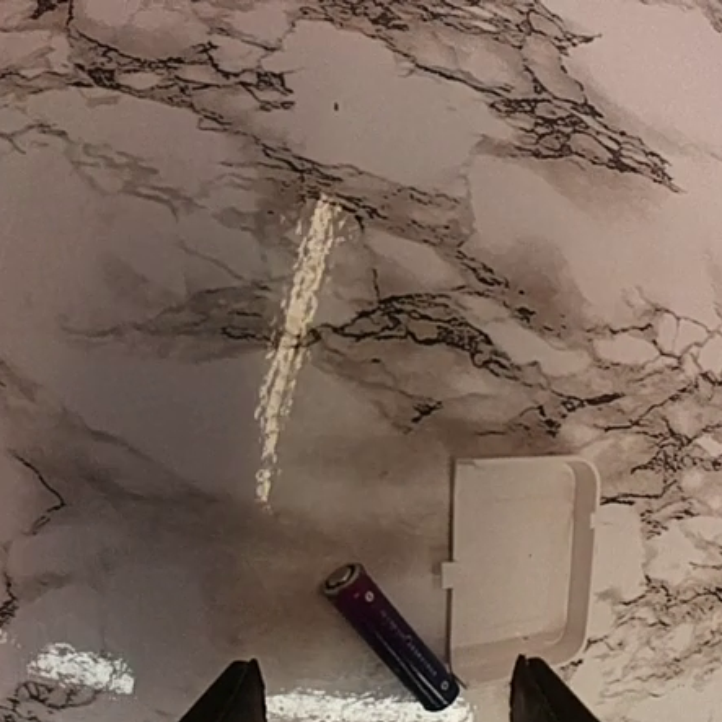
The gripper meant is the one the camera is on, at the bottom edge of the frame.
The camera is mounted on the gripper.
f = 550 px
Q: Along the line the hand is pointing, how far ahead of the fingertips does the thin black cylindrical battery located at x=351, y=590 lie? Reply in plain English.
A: The gripper's remaining advance to be level with the thin black cylindrical battery located at x=351, y=590 is 2.2 cm.
